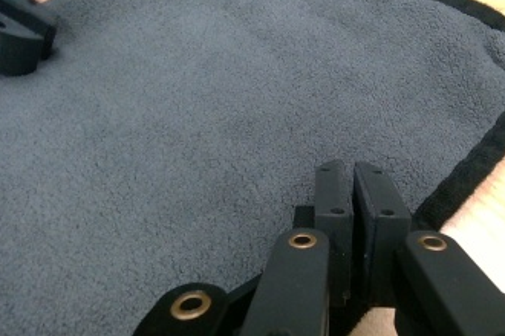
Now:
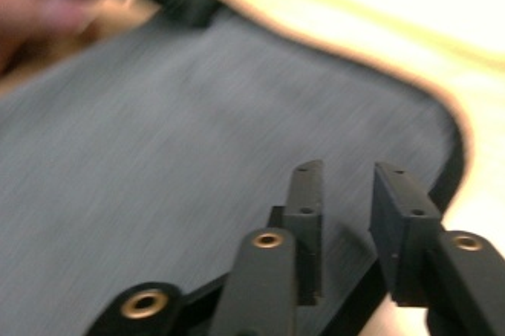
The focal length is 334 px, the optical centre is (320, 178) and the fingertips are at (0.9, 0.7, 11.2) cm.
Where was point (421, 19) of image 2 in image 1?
out of view
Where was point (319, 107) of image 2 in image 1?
[375, 32]
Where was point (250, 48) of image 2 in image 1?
out of view
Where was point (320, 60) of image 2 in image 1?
out of view
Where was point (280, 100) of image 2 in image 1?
[332, 24]
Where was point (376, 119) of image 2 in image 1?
[440, 46]
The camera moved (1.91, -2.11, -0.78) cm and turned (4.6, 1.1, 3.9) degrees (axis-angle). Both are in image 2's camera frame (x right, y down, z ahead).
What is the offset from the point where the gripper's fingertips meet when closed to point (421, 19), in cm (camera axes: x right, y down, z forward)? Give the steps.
In image 1: out of view, so can't triangulate
Depth ≈ 19.8 cm
Right of the camera ≈ 6.0 cm
Down from the camera ≈ -9.6 cm
Offset = (right, down, depth) - fingertips = (6.0, -9.6, 19.8) - (0.9, 0.7, 11.2) = (5.1, -10.3, 8.6) cm
Between the fingers? no
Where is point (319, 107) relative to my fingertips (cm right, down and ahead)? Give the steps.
In image 1: (375, 32)
Lens distortion: small
Corrected for the turn = (375, 32) rotated by (-4.6, -1.1, -3.9) degrees = (358, 60)
Shift in y = 60 - 107 = -47 px
Pixels from centre = 60 - 178 = -118 px
Depth = (focal length * move down - pixels from centre * move ahead) / shift = (334 * (-2.11) - (-118) * (-0.78)) / (-47) = (-704.74 - 92.04) / (-47) = -796.78 / (-47) = 17.0 cm
Right of the camera = (x - centre x) * depth / focal length = (319 - 320) * 17.0 / 334 = -0.1 cm
Down from the camera = (y - centre y) * depth / focal length = (107 - 178) * 17.0 / 334 = -3.6 cm
Offset = (right, down, depth) - fingertips = (-0.1, -3.6, 17.0) - (0.9, 0.7, 11.2) = (-1.0, -4.3, 5.8) cm
Between the fingers? no
